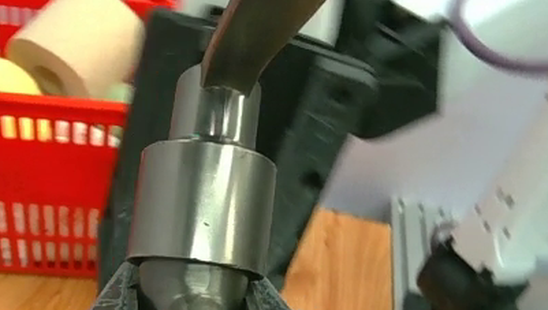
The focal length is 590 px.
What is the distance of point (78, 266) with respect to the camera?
617mm

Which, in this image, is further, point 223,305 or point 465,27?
point 465,27

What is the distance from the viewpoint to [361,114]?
0.713 ft

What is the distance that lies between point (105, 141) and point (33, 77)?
16.1cm

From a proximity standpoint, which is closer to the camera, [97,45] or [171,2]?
[97,45]

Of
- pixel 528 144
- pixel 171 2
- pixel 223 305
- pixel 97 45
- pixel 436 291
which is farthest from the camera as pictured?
pixel 171 2

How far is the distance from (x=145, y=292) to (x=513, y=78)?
2.542ft

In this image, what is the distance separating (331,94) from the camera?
215 mm

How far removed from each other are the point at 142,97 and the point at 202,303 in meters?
0.118

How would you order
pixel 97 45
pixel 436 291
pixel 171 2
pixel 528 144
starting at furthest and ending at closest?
pixel 171 2, pixel 97 45, pixel 436 291, pixel 528 144

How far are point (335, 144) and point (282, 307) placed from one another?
0.365 ft

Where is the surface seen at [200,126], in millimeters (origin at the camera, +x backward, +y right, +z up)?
(-120, -15, 6)

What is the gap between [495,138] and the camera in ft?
2.773

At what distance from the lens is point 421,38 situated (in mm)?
334

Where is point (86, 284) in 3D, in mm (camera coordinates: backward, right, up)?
(-624, -207, -143)

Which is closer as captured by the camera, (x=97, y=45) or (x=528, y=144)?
(x=528, y=144)

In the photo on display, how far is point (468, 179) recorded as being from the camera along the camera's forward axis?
87.8 centimetres

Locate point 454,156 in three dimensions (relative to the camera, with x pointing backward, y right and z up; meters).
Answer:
(-0.864, 0.247, -0.004)

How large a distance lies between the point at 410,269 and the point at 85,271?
40.5 centimetres

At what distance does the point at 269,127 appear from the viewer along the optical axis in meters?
0.231

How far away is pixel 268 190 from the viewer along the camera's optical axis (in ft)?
0.408

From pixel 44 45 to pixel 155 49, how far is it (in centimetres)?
43.1

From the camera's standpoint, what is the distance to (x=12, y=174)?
0.528 meters
